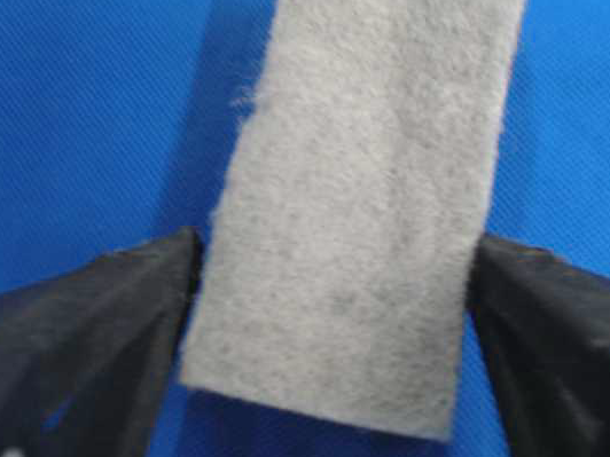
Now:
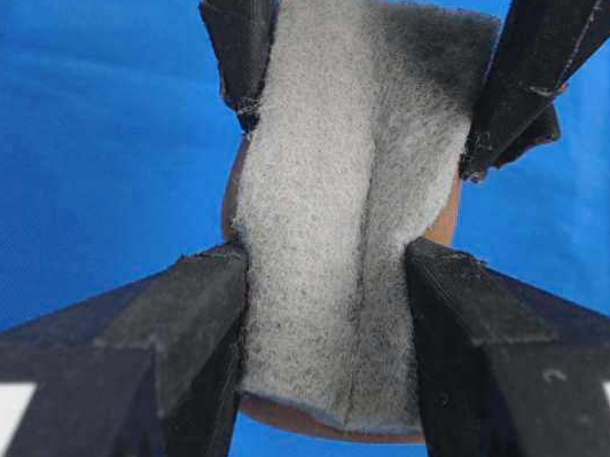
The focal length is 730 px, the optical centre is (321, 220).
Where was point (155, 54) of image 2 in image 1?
out of view
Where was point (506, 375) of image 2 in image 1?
on the gripper
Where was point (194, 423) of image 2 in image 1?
on the gripper
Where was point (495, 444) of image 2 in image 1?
on the gripper
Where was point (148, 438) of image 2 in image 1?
on the gripper
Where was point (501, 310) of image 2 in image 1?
on the gripper
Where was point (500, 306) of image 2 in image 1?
on the gripper
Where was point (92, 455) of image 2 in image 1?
on the gripper
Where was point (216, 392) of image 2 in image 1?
on the gripper
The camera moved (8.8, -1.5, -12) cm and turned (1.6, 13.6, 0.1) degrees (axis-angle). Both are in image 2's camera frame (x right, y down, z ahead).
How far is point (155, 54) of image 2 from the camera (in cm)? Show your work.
Same point in image 1: out of view, so can't triangulate
Estimated depth ≈ 31.3 cm
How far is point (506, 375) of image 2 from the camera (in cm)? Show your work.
Same point in image 1: it moves with the camera, so can't triangulate
Estimated depth ≈ 8.2 cm
